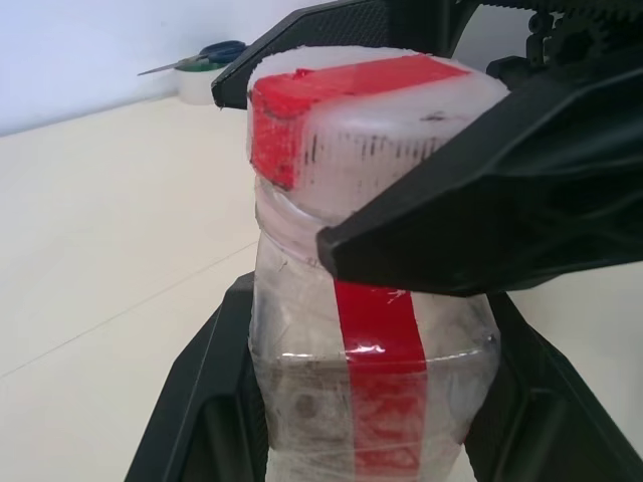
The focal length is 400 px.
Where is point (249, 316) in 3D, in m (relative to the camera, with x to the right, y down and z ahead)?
(-0.012, 0.013, 0.069)

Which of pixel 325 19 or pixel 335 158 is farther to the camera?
pixel 325 19

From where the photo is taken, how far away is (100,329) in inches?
9.78

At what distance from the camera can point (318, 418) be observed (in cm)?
6.2

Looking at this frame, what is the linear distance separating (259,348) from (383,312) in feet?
0.065

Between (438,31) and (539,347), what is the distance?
8.2 centimetres

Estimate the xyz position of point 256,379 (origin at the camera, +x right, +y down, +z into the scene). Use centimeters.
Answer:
(-1.0, 2.1, 6.2)

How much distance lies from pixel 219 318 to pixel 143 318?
0.698 feet

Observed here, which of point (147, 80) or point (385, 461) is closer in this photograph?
point (385, 461)

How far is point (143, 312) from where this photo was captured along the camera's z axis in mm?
259

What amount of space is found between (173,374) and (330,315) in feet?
0.086

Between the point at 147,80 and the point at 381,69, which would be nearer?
the point at 381,69

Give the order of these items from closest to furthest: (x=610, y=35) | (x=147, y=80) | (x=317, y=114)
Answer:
(x=317, y=114) < (x=610, y=35) < (x=147, y=80)

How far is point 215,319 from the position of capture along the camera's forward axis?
0.070 meters

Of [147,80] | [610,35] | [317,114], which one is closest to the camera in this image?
[317,114]

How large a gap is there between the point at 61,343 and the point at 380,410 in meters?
0.249

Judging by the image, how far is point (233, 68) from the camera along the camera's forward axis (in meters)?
0.088

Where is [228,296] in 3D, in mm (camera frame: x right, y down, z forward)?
(-17, 10, 74)

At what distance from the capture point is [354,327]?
0.059 m

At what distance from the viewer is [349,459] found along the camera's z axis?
67 millimetres

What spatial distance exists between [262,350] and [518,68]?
3.98 inches

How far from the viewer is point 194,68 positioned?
1.794 ft

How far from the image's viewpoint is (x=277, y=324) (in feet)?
0.203
